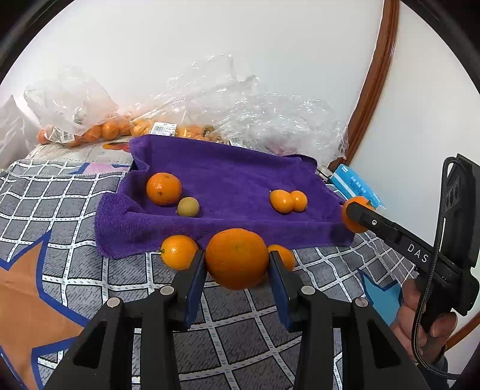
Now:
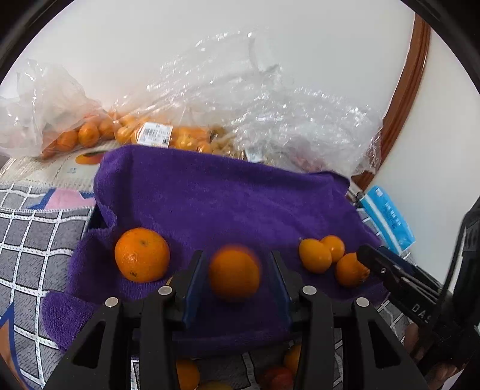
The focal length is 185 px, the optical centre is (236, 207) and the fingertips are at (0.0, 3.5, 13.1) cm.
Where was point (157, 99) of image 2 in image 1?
[164, 105]
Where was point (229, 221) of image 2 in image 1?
[220, 181]
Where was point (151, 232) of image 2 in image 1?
[171, 174]
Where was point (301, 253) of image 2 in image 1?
[271, 197]
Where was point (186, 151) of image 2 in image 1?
[188, 139]
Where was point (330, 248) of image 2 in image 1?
[295, 197]
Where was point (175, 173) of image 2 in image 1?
[181, 153]
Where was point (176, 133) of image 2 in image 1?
[179, 130]
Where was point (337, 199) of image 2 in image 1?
[304, 172]
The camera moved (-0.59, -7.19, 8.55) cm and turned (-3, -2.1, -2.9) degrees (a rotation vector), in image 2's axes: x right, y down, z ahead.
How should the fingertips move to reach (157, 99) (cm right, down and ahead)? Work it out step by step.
In image 1: (164, 105)
Lens distortion: noticeable, but triangulation still works here
Corrected for the turn = (164, 105) rotated by (3, 2.1, 2.9) degrees = (175, 90)
Disparity in x = 175 - 157 = 18 px
Pixels from centre = 175 - 236 = -61 px
Depth = (focal length × move right - pixels from centre × move ahead) / disparity = (185 × (-0.59) - (-61) × 8.55) / 18 = (-109.15 - (-521.55)) / 18 = 412.4 / 18 = 22.9 cm
Right of the camera ≈ -12.1 cm
Down from the camera ≈ -16.7 cm
Offset = (right, down, depth) - fingertips = (-12.1, -16.7, 22.9) - (0.0, 3.5, 13.1) = (-12.1, -20.2, 9.8) cm
If I closed now, would that point be between the fingertips? no
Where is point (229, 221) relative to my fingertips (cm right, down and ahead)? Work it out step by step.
In image 1: (220, 181)
Lens distortion: small
Corrected for the turn = (220, 181) rotated by (3, 2.1, 2.9) degrees = (228, 171)
Disparity in y = 171 - 221 = -50 px
Pixels from centre = 171 - 207 = -36 px
Depth = (focal length × move down - pixels from centre × move ahead) / disparity = (185 × (-7.19) - (-36) × 8.55) / (-50) = (-1330.15 - (-307.8)) / (-50) = -1022.35 / (-50) = 20.4 cm
Right of the camera = (x - centre x) × depth / focal length = (229 - 236) × 20.4 / 185 = -0.8 cm
Down from the camera = (y - centre y) × depth / focal length = (221 - 207) × 20.4 / 185 = 1.5 cm
Offset = (right, down, depth) - fingertips = (-0.8, 1.5, 20.4) - (0.0, 3.5, 13.1) = (-0.8, -2.0, 7.3) cm
If I closed now, would that point be between the fingertips? no
